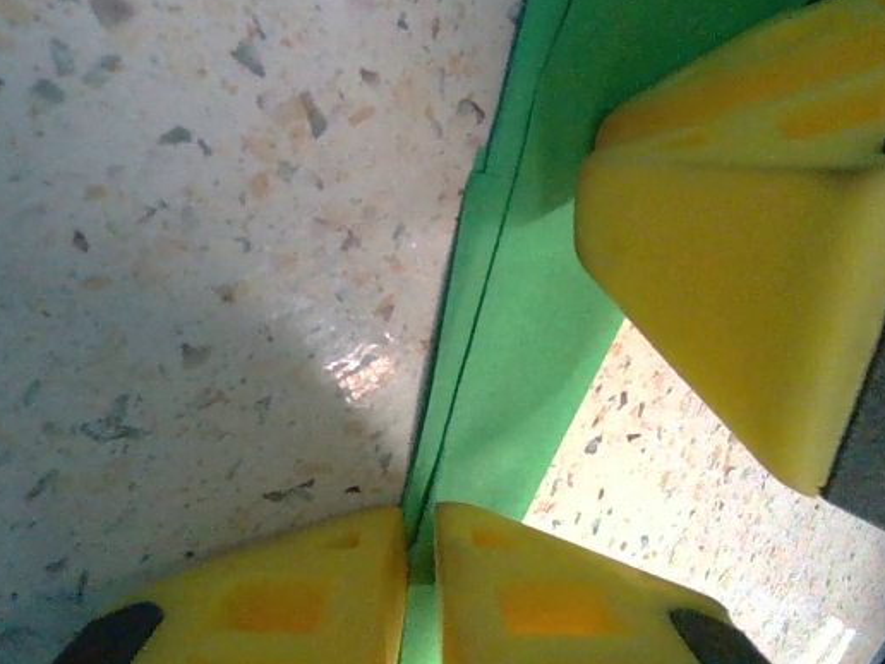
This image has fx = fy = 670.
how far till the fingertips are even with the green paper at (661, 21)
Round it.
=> 3cm
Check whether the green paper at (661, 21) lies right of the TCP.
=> yep
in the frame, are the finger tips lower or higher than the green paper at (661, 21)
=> lower
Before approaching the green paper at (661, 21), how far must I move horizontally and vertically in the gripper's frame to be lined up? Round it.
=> 3cm right, 6cm up
